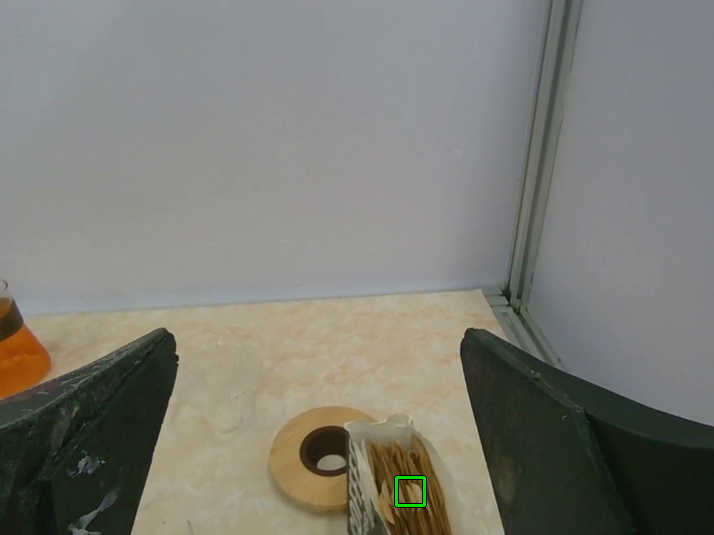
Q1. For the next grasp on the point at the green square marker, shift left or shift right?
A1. Right.

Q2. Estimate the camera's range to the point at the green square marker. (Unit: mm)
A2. 336mm.

